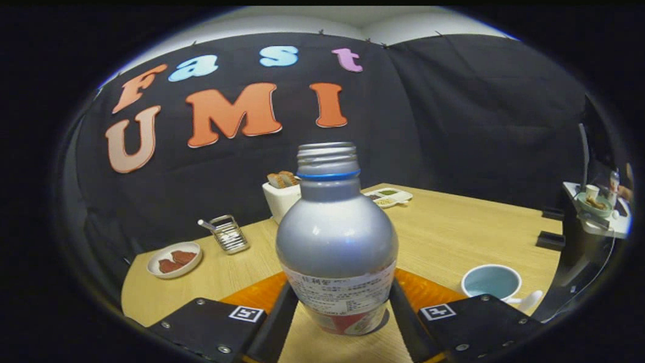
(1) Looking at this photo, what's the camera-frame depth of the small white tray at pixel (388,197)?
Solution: 64.2cm
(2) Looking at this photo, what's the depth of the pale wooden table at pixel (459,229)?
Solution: 37.0cm
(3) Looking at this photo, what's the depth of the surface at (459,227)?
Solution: 37.9cm
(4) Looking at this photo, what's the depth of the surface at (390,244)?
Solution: 8.5cm
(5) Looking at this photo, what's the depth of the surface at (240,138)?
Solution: 64.5cm
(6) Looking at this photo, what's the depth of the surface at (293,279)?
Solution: 8.9cm
